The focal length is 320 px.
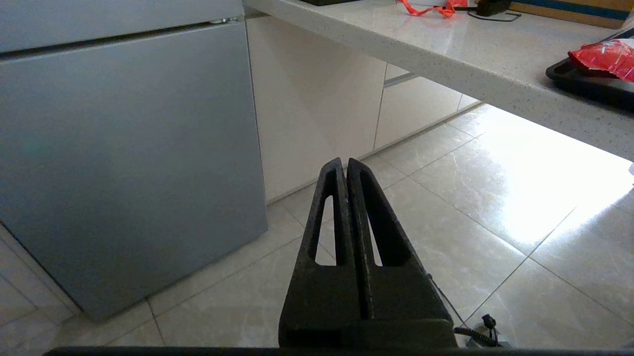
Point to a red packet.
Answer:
[605, 57]

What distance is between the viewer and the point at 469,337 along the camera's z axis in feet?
3.04

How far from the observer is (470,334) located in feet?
3.01

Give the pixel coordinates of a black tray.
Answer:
(589, 81)

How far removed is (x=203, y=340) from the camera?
0.89 m
